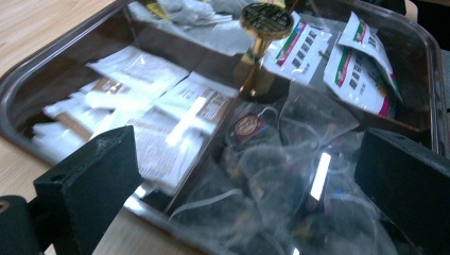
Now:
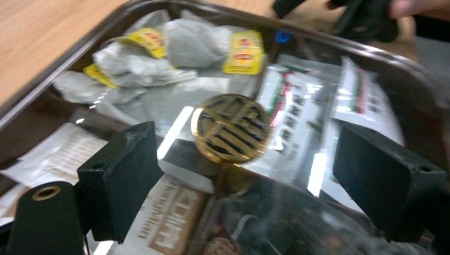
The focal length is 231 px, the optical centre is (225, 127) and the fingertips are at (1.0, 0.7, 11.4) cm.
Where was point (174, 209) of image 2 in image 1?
[212, 102]
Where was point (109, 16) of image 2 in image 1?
out of view
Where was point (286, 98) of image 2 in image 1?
[302, 33]
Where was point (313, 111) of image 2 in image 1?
[323, 45]
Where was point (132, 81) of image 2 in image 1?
[183, 16]
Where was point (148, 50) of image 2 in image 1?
out of view
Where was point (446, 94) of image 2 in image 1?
[430, 36]
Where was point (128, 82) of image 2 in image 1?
[180, 16]
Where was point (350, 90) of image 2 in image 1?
[353, 29]
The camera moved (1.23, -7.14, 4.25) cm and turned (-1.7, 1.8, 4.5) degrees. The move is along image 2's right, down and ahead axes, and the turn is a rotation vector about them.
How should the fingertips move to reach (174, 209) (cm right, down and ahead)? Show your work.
Same point in image 1: (212, 102)
Lens distortion: small
Corrected for the turn = (212, 102) rotated by (1.7, -1.8, -4.5) degrees = (202, 96)
Parallax in y = 96 - 209 = -113 px
Pixels from centre = 96 - 127 = -31 px
Depth = (focal length · move down - pixels from centre · move ahead) / parallax = (231 · (-7.14) - (-31) · 4.25) / (-113) = (-1649.34 - (-131.75)) / (-113) = -1517.59 / (-113) = 13.4 cm
Right of the camera = (x - centre x) · depth / focal length = (174 - 225) · 13.4 / 231 = -3.0 cm
Down from the camera = (y - centre y) · depth / focal length = (209 - 127) · 13.4 / 231 = 4.8 cm
Offset = (right, down, depth) - fingertips = (-3.0, 4.8, 13.4) - (1.0, 0.7, 11.4) = (-4.0, 4.1, 2.0) cm
Would closing now pinch that exact spot? no
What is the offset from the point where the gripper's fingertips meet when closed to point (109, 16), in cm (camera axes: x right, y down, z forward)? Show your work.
Same point in image 1: out of view, so can't triangulate
Estimated depth ≈ 17.7 cm
Right of the camera = (x - centre x) · depth / focal length = (109 - 225) · 17.7 / 231 = -8.9 cm
Down from the camera = (y - centre y) · depth / focal length = (16 - 127) · 17.7 / 231 = -8.5 cm
Offset = (right, down, depth) - fingertips = (-8.9, -8.5, 17.7) - (1.0, 0.7, 11.4) = (-9.9, -9.2, 6.3) cm
Would closing now pinch that exact spot? no
